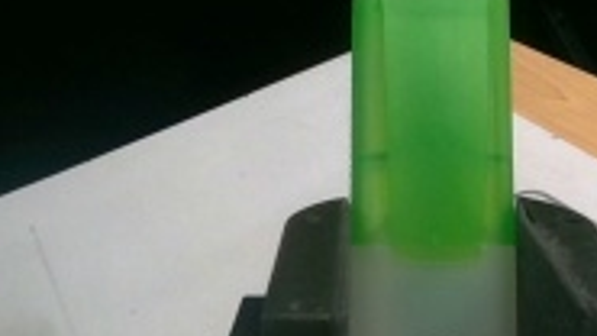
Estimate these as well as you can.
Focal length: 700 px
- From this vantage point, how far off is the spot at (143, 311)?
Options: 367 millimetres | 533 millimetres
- 367 millimetres
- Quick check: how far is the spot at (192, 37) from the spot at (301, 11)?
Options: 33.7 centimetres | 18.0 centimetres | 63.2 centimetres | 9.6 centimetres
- 18.0 centimetres
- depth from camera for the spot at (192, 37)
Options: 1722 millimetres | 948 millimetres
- 948 millimetres
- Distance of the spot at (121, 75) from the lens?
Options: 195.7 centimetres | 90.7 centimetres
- 90.7 centimetres
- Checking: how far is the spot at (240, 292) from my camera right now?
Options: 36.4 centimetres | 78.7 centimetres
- 36.4 centimetres
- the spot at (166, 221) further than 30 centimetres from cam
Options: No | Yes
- Yes
